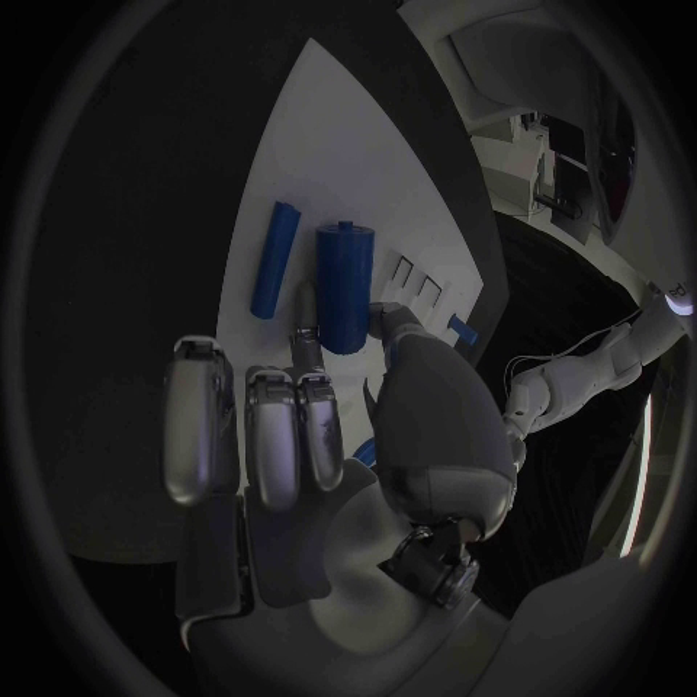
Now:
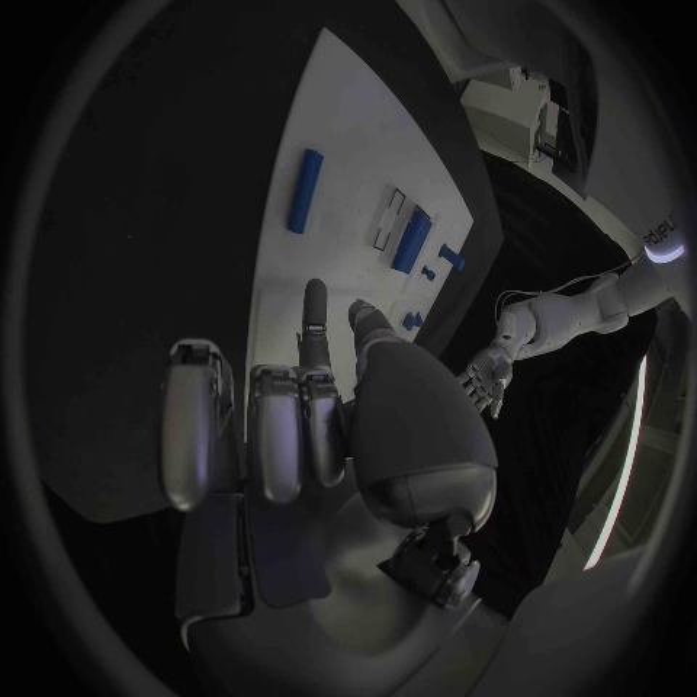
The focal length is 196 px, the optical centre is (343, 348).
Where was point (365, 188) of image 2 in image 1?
hidden
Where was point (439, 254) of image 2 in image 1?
[447, 326]
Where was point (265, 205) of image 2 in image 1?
[222, 280]
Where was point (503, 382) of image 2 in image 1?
[515, 459]
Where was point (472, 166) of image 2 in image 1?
[482, 223]
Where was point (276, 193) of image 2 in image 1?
[236, 264]
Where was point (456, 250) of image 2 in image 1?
[464, 319]
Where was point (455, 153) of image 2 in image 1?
[466, 208]
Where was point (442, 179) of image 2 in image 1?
[452, 240]
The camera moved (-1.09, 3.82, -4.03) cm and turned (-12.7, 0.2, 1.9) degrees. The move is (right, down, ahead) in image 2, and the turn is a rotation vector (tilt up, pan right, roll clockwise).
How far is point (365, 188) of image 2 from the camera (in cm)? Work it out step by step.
Same point in image 1: hidden, so can't triangulate
Depth by eye ≈ 16.6 cm
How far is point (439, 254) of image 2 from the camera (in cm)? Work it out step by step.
Same point in image 1: (447, 326)
Lens distortion: too large to triangulate
Depth by eye ≈ 30.4 cm
